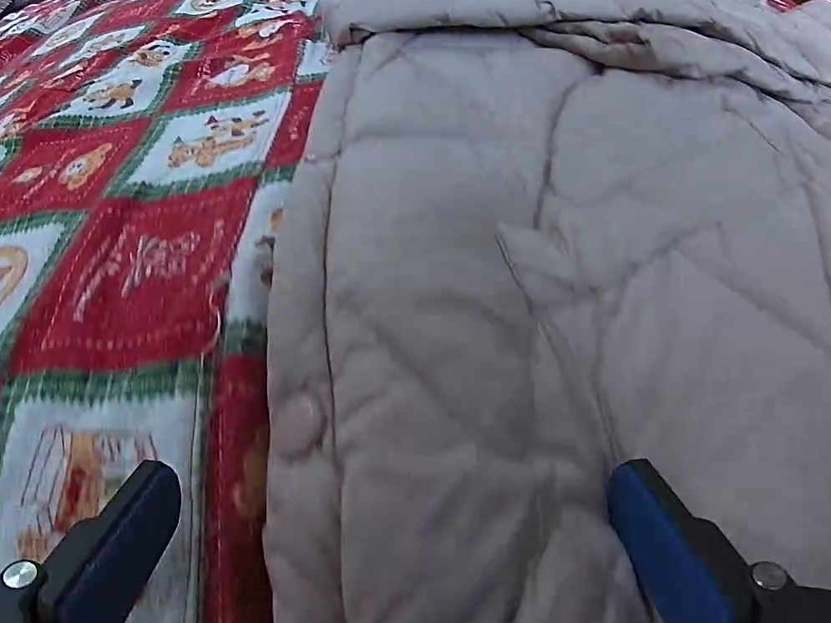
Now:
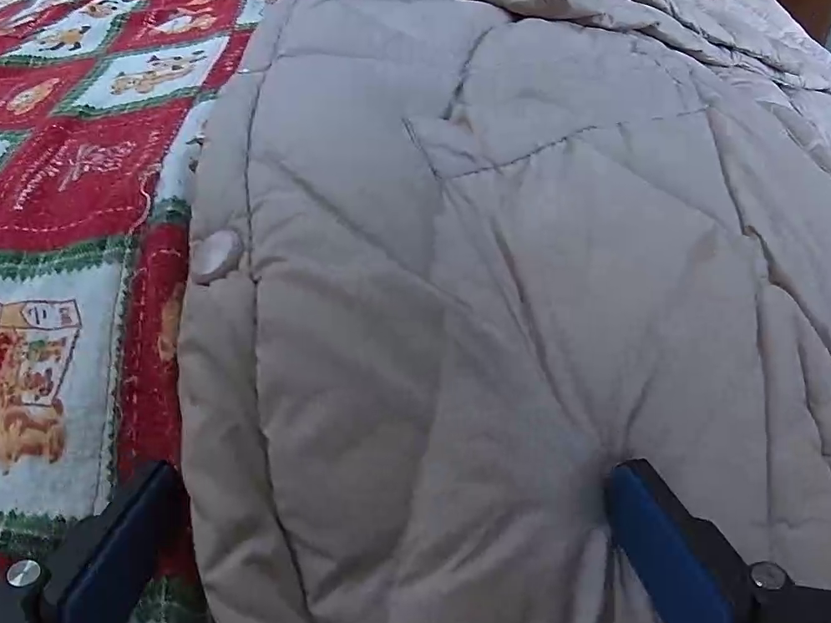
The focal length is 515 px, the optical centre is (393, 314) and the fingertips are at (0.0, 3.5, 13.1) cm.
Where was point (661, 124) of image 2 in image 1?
[761, 216]
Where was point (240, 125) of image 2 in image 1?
[314, 248]
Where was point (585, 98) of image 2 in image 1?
[680, 187]
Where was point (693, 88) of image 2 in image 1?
[790, 154]
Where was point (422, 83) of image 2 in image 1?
[505, 171]
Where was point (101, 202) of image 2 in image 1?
[167, 316]
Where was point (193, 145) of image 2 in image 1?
[263, 248]
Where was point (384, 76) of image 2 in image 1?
[464, 163]
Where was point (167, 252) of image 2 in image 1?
[244, 388]
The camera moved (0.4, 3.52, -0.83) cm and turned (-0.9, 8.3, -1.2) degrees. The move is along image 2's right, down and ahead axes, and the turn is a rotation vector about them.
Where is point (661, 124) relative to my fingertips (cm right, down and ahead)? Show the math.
In image 1: (761, 216)
Lens distortion: too large to triangulate
Depth ~ 15.3 cm
Right of the camera ~ 9.4 cm
Down from the camera ~ -6.7 cm
From the fingertips = (right, down, depth) - fingertips = (9.4, -6.7, 15.3) - (0.0, 3.5, 13.1) = (9.4, -10.2, 2.2) cm
Would the fingertips close on that exact spot? no
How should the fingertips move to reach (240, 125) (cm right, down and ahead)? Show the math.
In image 1: (314, 248)
Lens distortion: too large to triangulate
Depth ~ 13.8 cm
Right of the camera ~ -4.4 cm
Down from the camera ~ -5.5 cm
From the fingertips = (right, down, depth) - fingertips = (-4.4, -5.5, 13.8) - (0.0, 3.5, 13.1) = (-4.4, -9.0, 0.7) cm
Would the fingertips close on that exact spot? no
